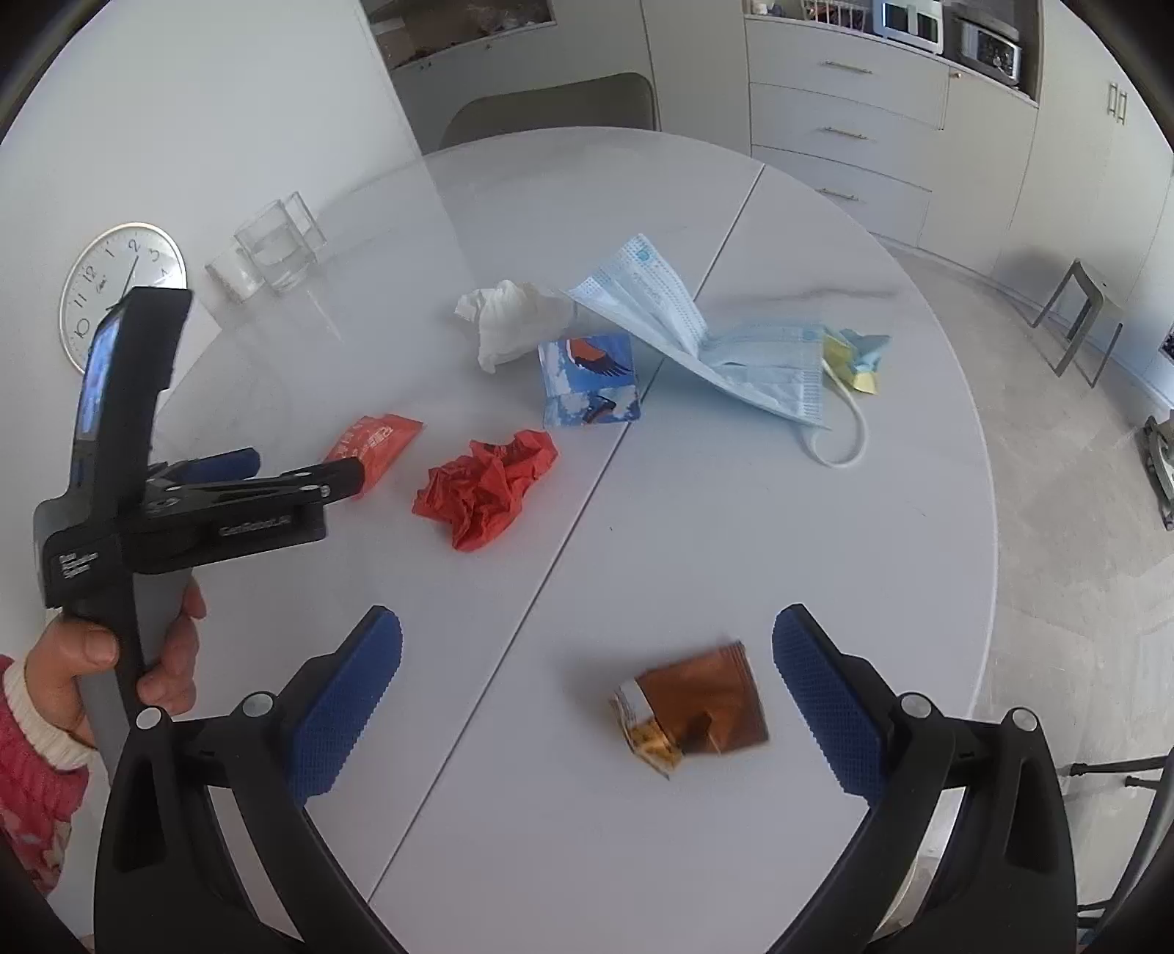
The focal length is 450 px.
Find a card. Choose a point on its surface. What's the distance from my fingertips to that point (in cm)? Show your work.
Where the fingertips would meet: pixel (589, 608), depth ≈ 12.9 cm
Card: pixel (588, 379), depth ≈ 24.0 cm
Forward = object depth - fingertip depth = 24.0 - 12.9 = 11.1 cm
Right of the fingertips ≈ 0.0 cm
Down from the fingertips ≈ -9.3 cm
Straight-line distance = √(forward² + right² + down²) = √(11.1² + 0.0² + (-9.3)²) = 14.5 cm
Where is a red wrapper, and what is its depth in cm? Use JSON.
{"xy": [489, 489], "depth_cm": 21.7}
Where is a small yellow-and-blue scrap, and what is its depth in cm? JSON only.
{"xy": [855, 360], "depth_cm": 23.9}
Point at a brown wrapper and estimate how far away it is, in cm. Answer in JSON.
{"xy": [698, 705], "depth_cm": 17.0}
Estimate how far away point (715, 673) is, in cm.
18.5
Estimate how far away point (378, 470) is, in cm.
27.9
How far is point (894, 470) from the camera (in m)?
0.221
